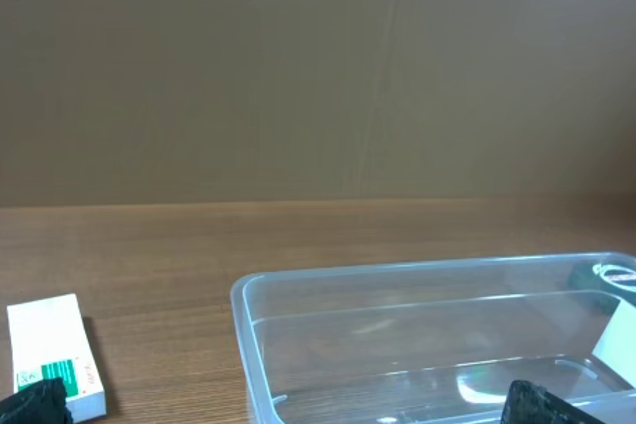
The axial distance from the jaws to the small white box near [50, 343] is 18.4 cm.
Horizontally, the small white box is offset from the gripper to the left.
